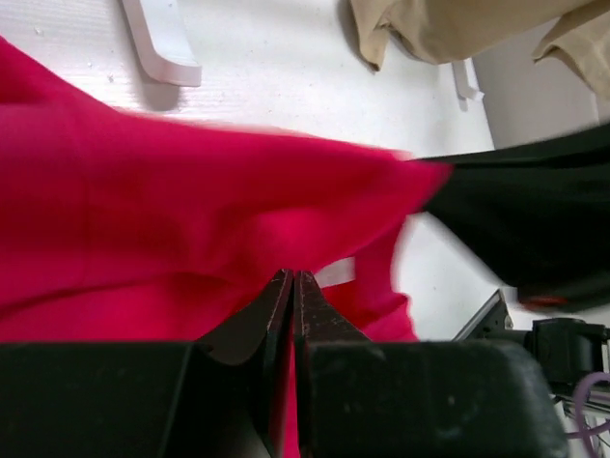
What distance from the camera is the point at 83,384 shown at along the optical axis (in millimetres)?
32

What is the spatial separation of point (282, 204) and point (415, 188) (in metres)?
0.061

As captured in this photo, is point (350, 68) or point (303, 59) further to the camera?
point (350, 68)

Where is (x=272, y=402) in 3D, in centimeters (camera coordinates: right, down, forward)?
(-0.7, 3.9, 8.4)

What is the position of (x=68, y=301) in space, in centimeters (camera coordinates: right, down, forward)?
(-12.3, 3.8, 19.4)

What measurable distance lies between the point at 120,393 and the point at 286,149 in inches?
5.63

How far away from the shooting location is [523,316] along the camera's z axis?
25.41 inches

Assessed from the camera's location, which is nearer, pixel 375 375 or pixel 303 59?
pixel 375 375

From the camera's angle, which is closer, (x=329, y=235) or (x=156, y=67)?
(x=329, y=235)

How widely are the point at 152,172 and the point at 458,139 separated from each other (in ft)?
1.661

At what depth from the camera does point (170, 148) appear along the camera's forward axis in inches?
7.09

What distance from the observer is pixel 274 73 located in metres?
0.335

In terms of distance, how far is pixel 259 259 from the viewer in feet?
0.604

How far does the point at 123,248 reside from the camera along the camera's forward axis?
0.199 metres

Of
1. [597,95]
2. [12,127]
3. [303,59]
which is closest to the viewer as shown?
[12,127]

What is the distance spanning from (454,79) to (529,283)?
499 millimetres

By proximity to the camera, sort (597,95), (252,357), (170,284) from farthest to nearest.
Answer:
(597,95) → (170,284) → (252,357)

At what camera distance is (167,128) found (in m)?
0.185

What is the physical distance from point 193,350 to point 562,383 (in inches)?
19.76

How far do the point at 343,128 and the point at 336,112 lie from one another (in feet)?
0.058

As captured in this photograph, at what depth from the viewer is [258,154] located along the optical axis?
170 mm

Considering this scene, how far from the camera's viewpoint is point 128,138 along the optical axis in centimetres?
18.4

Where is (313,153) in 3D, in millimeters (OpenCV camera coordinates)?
(4, -33, 164)
